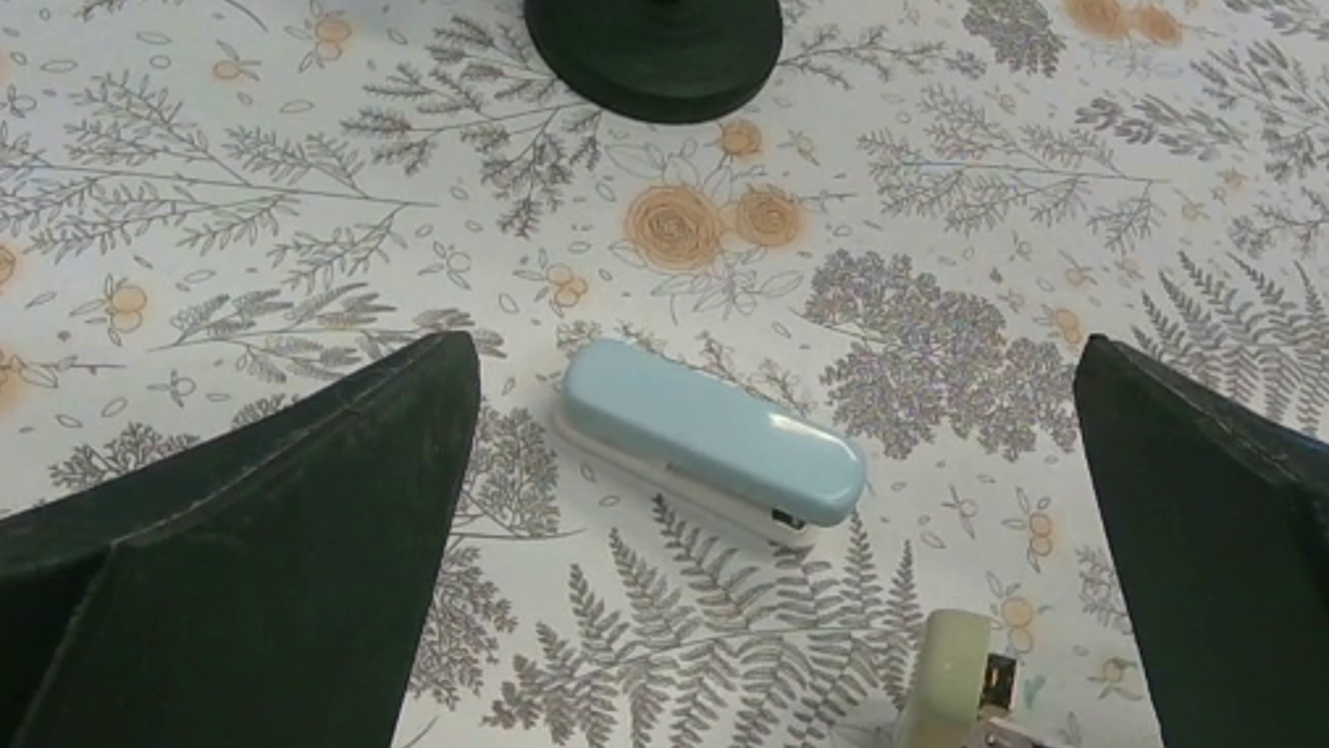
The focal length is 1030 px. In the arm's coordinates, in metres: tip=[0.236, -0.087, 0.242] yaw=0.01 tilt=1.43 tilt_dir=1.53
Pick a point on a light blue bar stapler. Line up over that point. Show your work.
Light blue bar stapler: at (636, 410)
Where the gripper would land: (543, 634)
Error right in the image ≈ 0.015 m
Error up in the image ≈ 0.063 m
Image right, in the arm's axes = (cos(yaw), sin(yaw)) = (cos(0.01), sin(0.01)) = (1.000, 0.010)
Image up, in the arm's axes = (-sin(yaw), cos(yaw)) = (-0.010, 1.000)
Move = error right × image right + error up × image up = 0.015 × (1.000, 0.010) + 0.063 × (-0.010, 1.000) = (0.014, 0.063) m
Target = tip + move = (0.236, -0.087) + (0.014, 0.063) = (0.250, -0.024) m
Distance to move = √(0.014² + 0.063²) = 0.065 m
Lined up already (within 0.02 m)? 0.065 ≥ 0.02, so no
